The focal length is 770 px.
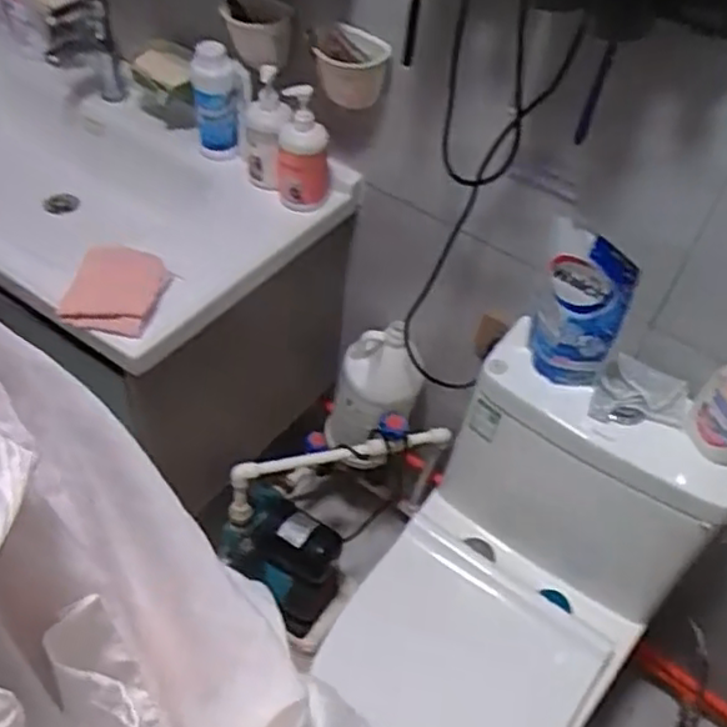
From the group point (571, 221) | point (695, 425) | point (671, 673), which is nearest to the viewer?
point (571, 221)

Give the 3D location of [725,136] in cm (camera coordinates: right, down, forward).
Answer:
(43.0, -26.9, 92.0)

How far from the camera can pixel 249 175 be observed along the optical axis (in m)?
1.211

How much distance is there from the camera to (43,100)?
1.353 meters

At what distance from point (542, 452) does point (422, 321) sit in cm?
38.3

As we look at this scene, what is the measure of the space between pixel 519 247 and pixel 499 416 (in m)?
0.245

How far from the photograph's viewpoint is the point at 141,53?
1.260 meters

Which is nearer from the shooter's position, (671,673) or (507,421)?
(507,421)

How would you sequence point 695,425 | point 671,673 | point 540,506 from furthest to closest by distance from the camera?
point 671,673, point 540,506, point 695,425

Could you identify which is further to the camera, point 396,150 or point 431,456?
point 431,456

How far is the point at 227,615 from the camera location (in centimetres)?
30.8

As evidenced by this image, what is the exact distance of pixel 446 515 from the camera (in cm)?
129.5

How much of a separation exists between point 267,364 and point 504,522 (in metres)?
0.591

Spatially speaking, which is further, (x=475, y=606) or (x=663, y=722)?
(x=663, y=722)

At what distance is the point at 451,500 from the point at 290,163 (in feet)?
1.988

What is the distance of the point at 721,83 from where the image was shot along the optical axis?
0.851 meters

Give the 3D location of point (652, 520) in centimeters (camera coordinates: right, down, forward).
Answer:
(40.1, 21.7, 105.1)

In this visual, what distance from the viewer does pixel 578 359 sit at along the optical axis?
1044 millimetres

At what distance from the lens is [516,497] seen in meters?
1.193

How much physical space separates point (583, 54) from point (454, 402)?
25.91 inches

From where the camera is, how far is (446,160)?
3.433 feet

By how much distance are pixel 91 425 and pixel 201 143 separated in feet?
3.434

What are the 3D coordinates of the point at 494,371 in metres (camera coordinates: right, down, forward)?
(0.196, 0.012, 1.146)
